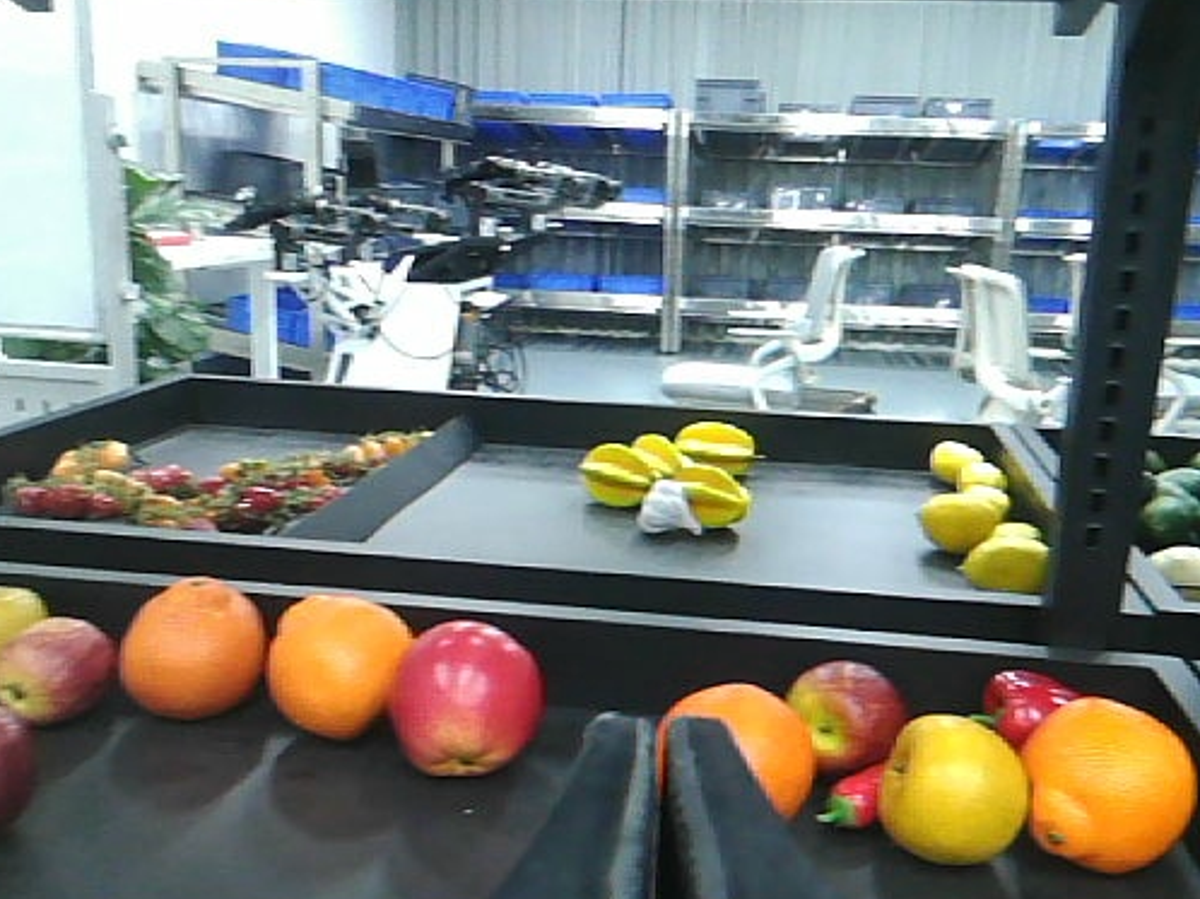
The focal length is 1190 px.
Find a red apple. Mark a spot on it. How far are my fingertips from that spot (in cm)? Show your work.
Where the fingertips would meet: pixel (667, 806), depth ≈ 12.0 cm
Red apple: pixel (466, 700), depth ≈ 73.3 cm
Forward = object depth - fingertip depth = 73.3 - 12.0 = 61.3 cm
Right of the fingertips ≈ -12.3 cm
Down from the fingertips ≈ 8.8 cm
Distance = √(forward² + right² + down²) = √(61.3² + (-12.3)² + 8.8²) = 63.1 cm
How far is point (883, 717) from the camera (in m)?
0.762
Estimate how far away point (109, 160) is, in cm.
155.5
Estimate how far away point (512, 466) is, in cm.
158.3
